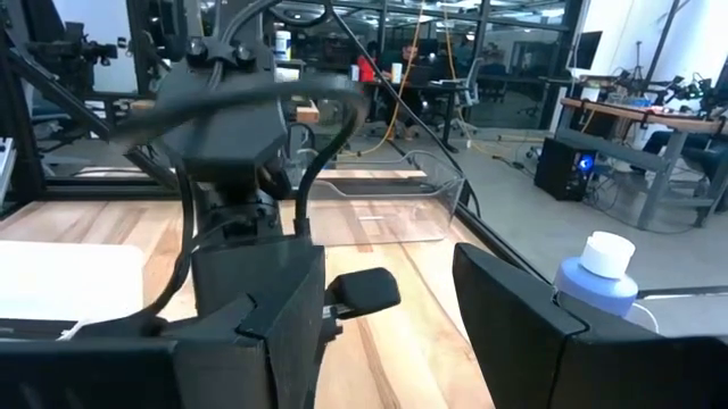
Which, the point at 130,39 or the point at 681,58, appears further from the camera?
the point at 681,58

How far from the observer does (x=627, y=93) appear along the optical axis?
10.303ft

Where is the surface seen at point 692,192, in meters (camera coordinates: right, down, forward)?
(2.751, -0.104, 3.063)

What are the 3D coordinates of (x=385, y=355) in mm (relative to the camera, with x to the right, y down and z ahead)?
(21, 151, 372)

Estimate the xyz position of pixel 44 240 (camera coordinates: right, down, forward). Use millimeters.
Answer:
(-450, 50, 516)

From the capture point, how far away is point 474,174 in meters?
3.766

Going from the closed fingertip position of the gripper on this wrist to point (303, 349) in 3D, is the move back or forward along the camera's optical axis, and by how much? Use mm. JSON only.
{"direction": "back", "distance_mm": 28}

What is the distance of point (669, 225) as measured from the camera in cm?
292.1

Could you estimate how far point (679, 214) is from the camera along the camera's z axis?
313.0 cm

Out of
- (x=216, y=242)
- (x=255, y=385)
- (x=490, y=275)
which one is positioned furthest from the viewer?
(x=216, y=242)

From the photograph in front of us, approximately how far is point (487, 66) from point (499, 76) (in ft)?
0.659

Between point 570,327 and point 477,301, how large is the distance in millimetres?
30

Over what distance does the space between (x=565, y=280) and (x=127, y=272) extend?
0.399 meters

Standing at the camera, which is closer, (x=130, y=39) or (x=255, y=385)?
(x=255, y=385)

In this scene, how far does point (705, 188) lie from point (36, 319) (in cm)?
414.3

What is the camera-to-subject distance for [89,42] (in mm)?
1698

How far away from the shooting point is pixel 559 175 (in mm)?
3288

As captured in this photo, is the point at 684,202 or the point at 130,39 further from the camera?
the point at 684,202

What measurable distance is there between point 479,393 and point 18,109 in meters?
0.767

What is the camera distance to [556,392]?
2.37 inches

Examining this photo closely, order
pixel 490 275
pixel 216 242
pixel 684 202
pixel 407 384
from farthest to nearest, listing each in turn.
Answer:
pixel 684 202 → pixel 407 384 → pixel 216 242 → pixel 490 275

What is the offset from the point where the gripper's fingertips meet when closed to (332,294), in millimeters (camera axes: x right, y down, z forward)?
(-32, 44, 148)

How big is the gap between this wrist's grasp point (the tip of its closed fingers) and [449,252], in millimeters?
480

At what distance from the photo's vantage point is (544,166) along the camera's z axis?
3.464 m

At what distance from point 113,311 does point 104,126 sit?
0.381m

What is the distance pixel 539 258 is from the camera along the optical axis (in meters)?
2.259

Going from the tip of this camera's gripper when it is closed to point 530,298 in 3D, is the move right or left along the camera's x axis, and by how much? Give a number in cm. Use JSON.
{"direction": "right", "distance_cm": 2.2}
